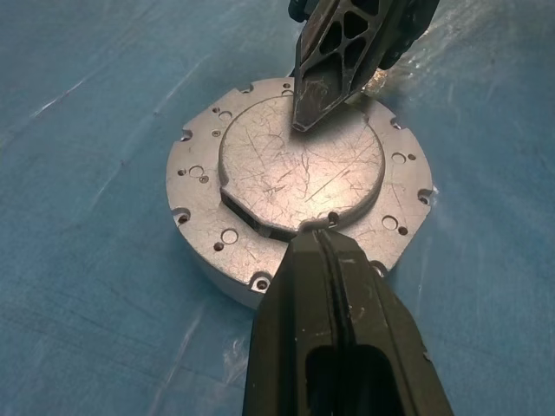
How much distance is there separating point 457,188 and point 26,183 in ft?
0.71

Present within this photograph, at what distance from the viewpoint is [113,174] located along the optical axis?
170mm

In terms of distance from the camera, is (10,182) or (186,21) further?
(186,21)

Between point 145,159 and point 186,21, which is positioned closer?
point 145,159

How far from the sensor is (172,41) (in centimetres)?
24.4

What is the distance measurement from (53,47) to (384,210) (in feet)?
0.86

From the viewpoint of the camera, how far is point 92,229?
0.15 m

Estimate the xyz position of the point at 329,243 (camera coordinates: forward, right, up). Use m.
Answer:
(0.087, 0.013, -0.008)

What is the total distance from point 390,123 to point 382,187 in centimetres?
3.2

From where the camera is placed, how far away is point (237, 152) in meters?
0.12

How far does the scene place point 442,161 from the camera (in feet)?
0.59

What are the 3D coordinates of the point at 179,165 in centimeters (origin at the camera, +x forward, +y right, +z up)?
(12.5, -3.7, 1.7)

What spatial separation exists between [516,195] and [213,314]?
155 millimetres

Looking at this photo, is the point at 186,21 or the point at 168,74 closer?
the point at 168,74

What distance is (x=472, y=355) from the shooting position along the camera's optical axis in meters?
0.13

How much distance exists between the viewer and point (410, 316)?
64mm

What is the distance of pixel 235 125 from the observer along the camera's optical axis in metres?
0.13

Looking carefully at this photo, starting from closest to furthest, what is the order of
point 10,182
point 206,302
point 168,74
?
point 206,302
point 10,182
point 168,74

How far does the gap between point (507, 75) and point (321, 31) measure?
17.0 cm

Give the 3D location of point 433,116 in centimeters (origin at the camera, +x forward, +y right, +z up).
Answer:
(20.1, 9.1, 5.6)

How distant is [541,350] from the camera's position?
0.13 metres

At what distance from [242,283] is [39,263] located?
100 mm

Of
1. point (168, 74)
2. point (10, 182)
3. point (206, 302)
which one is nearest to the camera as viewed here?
point (206, 302)
